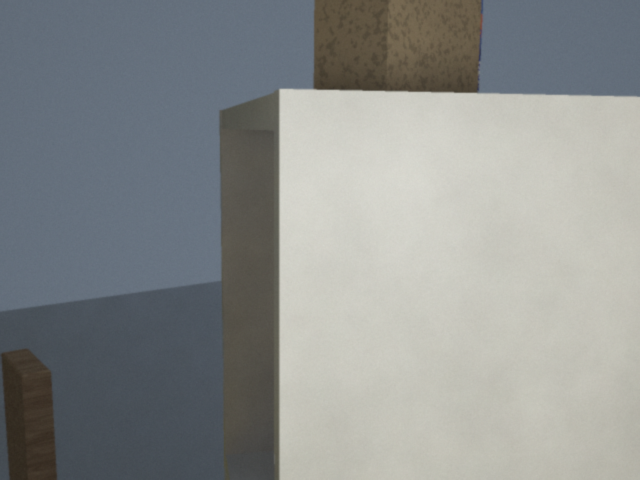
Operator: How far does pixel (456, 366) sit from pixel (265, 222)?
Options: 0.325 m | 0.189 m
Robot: 0.325 m
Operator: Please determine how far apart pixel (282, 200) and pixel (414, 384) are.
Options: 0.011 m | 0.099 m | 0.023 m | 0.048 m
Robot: 0.099 m
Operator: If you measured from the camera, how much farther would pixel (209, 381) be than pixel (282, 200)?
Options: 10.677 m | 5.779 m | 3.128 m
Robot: 3.128 m
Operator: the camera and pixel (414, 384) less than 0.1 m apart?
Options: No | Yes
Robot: No
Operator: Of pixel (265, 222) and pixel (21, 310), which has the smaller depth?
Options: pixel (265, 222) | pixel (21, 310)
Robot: pixel (265, 222)
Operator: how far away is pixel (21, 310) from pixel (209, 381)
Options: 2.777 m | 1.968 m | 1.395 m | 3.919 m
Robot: 1.968 m
